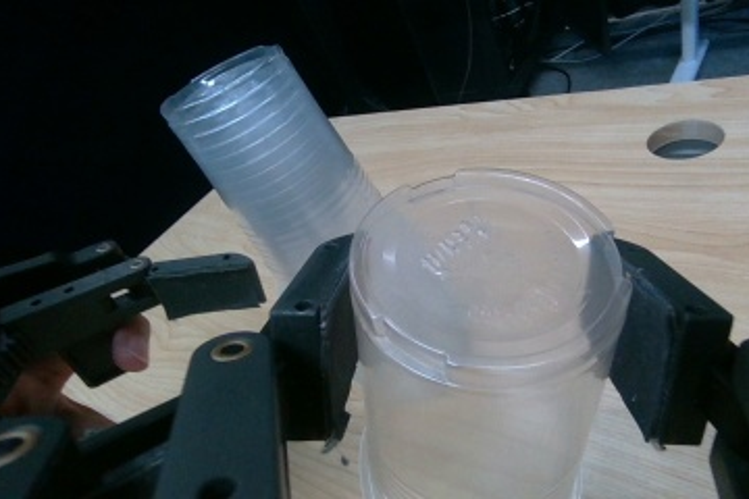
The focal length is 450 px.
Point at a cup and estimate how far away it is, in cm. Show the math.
Position in the image: (492, 287)
Opposite edges: (358, 334), (618, 334)
Apparent size = 618 - 358 = 260 px
Physical size ≈ 4.7 cm
Depth = focal length * physical size / apparent size = 450 * 4.7 / 260 = 8.1 cm
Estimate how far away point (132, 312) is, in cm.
17.8
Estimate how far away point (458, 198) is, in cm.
10.0
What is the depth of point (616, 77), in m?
1.633
